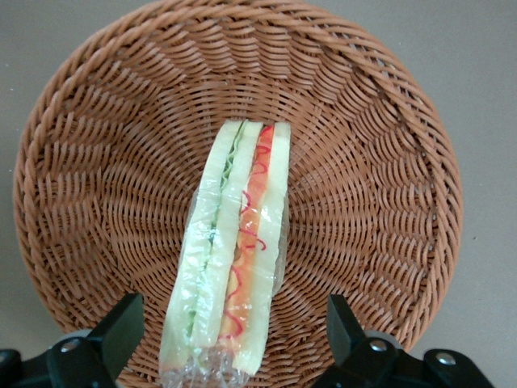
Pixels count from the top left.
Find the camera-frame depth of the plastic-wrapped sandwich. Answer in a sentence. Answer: From the viewpoint of this photo, the plastic-wrapped sandwich is 5.7 inches away.
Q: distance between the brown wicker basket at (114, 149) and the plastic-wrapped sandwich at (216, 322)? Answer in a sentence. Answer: The actual distance between the brown wicker basket at (114, 149) and the plastic-wrapped sandwich at (216, 322) is close to 6.4 inches.
